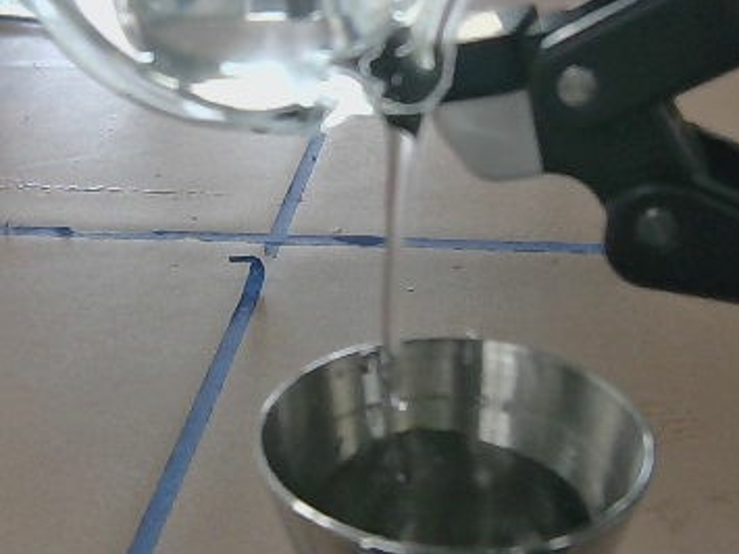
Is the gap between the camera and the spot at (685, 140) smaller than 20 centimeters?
Yes

